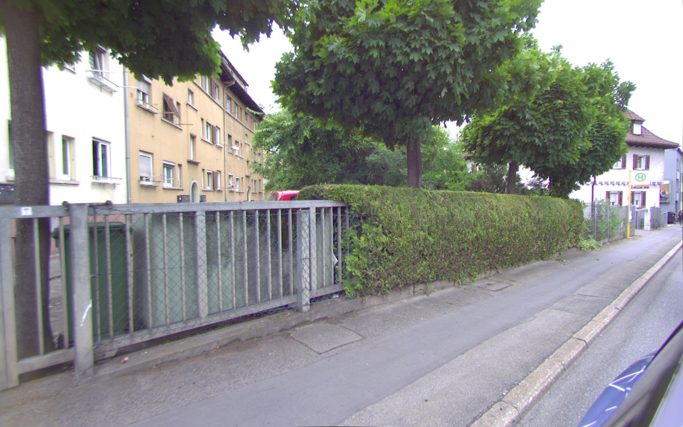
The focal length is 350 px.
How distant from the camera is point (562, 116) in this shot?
768cm

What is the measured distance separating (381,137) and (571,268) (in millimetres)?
5639

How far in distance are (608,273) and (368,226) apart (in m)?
6.41

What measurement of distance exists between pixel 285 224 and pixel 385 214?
1379 mm

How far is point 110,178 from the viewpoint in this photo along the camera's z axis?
11.4 metres

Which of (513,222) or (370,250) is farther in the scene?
(513,222)

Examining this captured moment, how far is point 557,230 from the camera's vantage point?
366 inches

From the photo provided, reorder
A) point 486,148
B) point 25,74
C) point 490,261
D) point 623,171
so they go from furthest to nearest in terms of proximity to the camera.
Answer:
point 623,171, point 486,148, point 490,261, point 25,74

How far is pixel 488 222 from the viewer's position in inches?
259

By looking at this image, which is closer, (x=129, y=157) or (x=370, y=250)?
(x=370, y=250)

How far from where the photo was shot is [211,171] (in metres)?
23.1

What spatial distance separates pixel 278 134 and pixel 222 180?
14103 millimetres

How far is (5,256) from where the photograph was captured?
2.35 m

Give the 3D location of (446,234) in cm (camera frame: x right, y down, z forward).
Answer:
(175, 38, 562)

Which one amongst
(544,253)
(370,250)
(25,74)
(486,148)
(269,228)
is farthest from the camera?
(544,253)

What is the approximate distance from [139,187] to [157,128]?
9.97 ft

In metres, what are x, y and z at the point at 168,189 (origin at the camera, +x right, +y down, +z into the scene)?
(-7.75, -0.87, 16.26)

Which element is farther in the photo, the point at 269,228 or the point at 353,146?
the point at 353,146

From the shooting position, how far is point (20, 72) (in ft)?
8.09

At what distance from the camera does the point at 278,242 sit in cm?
390

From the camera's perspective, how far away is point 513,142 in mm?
7900

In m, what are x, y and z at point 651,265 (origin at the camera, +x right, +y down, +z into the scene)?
(7.99, 1.37, 8.97)

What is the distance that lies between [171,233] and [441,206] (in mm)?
3937
